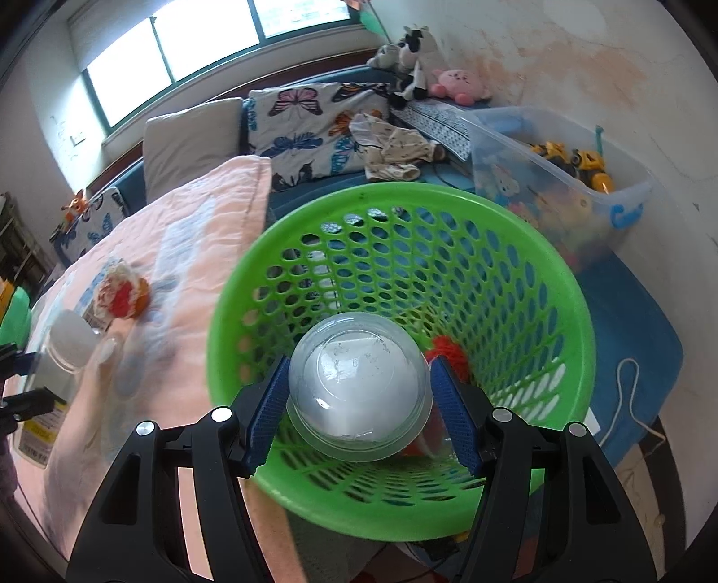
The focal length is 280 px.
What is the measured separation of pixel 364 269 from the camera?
0.310 meters

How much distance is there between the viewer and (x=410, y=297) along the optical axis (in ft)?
1.125

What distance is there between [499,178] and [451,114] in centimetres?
36.8

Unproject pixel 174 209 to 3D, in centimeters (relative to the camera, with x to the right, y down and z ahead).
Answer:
(-32.1, -13.7, 38.4)

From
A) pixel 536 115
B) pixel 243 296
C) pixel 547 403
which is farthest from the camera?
pixel 536 115

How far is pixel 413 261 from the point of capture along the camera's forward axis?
30.0 cm

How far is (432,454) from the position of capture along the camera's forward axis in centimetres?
23.0

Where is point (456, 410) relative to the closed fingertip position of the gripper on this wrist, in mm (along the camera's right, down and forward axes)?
(32, 5, -44)

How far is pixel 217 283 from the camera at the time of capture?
228mm

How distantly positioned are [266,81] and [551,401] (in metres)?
1.651

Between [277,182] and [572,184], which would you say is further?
[277,182]

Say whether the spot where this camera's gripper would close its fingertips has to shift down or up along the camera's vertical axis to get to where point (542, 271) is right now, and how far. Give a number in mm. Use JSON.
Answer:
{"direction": "up", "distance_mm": 50}

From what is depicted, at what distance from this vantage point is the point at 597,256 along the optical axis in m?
0.445

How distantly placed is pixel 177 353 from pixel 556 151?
2.130 feet

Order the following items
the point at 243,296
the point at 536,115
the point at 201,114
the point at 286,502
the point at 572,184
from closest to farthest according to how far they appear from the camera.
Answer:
the point at 286,502 → the point at 243,296 → the point at 572,184 → the point at 536,115 → the point at 201,114

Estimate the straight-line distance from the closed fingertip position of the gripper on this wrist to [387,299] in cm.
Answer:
22.6

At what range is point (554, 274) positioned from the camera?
0.568 feet

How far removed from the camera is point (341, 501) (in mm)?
110

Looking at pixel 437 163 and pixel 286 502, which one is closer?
pixel 286 502

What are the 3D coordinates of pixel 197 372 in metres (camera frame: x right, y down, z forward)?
(-0.118, 0.060, 0.168)

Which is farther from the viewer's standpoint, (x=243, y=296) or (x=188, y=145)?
(x=188, y=145)

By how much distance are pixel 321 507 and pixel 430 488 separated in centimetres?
7.5

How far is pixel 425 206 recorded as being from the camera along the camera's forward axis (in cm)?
24.8

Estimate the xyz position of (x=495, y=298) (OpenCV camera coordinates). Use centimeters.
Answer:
(13.5, 0.9, 25.4)

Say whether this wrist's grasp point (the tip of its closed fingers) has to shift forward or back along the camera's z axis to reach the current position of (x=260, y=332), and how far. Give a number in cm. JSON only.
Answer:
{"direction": "forward", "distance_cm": 7.9}

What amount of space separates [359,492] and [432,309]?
253mm

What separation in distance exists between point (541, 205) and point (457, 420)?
0.530 meters
